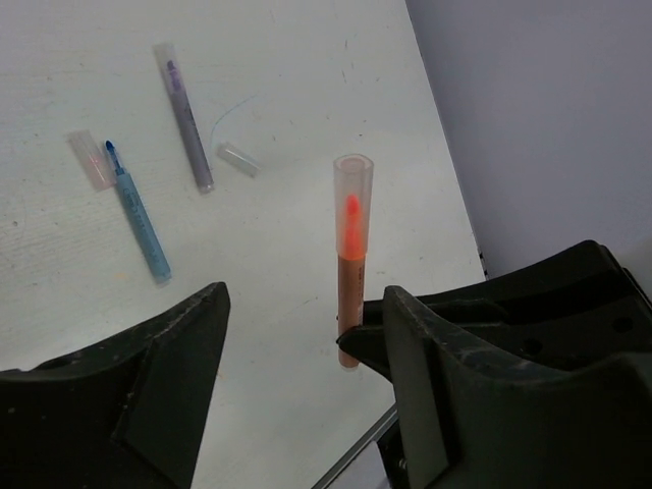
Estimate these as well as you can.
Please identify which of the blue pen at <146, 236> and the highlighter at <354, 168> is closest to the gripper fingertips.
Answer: The highlighter.
